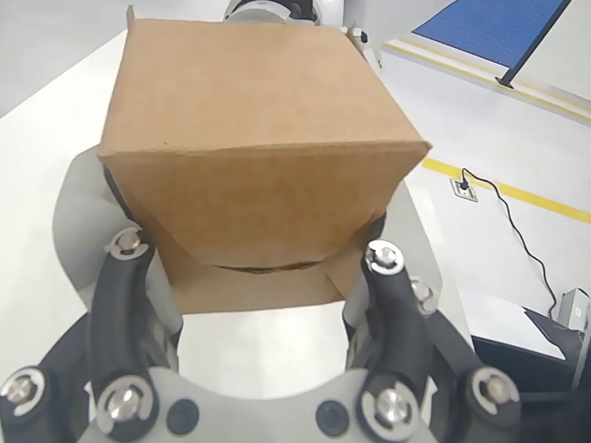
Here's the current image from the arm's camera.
Side to side, the width of the carton is about 7.4 centimeters.
The range from the camera to the carton is 9.0 centimeters.
